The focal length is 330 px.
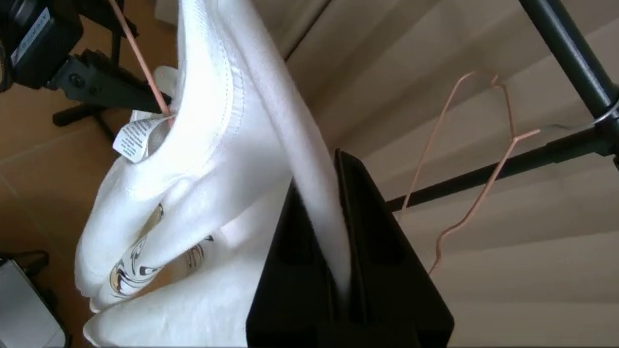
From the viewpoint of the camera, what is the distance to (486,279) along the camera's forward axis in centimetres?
104.7

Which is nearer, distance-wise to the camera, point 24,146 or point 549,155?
point 549,155

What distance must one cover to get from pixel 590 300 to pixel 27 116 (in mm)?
1749

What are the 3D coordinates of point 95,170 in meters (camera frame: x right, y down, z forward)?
(-0.737, -0.012, 1.089)

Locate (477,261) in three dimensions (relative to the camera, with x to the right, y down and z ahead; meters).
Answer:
(0.534, 0.278, 1.029)

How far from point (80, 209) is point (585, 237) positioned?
1439 millimetres

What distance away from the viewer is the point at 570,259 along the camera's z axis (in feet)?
2.718

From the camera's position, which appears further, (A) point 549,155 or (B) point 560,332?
(B) point 560,332

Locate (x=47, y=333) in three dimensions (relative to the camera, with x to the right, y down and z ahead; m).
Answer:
(-0.619, 0.377, 0.739)

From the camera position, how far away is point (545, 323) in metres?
0.991

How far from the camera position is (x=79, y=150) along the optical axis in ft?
3.522

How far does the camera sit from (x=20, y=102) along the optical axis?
1.022 metres

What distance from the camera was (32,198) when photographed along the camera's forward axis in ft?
3.189

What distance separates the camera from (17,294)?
74.4cm

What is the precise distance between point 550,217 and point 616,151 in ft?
2.024

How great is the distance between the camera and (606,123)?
289 millimetres

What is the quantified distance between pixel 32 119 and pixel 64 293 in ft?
1.872

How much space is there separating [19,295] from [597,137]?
43.57 inches

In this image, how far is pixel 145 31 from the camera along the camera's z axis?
4.268ft

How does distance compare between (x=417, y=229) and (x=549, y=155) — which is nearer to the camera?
(x=549, y=155)

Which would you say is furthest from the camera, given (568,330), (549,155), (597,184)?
(568,330)

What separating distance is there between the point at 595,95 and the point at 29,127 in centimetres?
137.3

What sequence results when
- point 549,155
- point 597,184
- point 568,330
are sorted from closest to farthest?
point 549,155, point 597,184, point 568,330
